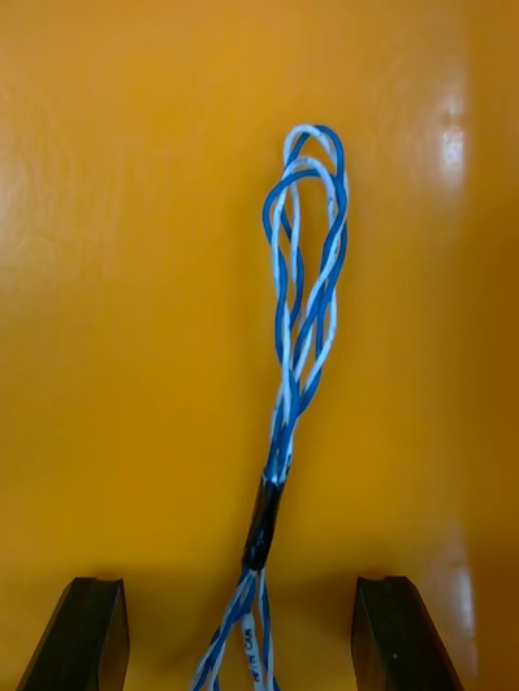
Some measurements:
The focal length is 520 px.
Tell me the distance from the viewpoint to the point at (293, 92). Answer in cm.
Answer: 8
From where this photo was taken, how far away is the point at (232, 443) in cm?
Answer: 10
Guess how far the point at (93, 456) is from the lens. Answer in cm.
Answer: 9
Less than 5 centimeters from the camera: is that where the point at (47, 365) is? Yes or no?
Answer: no
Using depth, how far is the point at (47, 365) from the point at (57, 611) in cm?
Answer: 4
